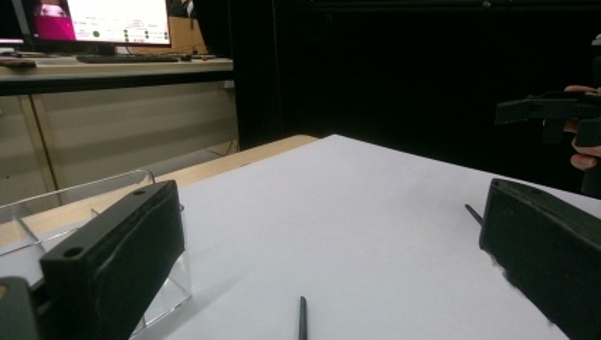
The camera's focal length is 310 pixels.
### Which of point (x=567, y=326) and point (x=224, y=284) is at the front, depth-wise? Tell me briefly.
Point (x=567, y=326), by the look of it.

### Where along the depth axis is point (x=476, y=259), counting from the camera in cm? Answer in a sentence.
Its depth is about 32.9 cm.

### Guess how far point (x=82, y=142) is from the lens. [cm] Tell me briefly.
Roughly 131.9 cm from the viewpoint.

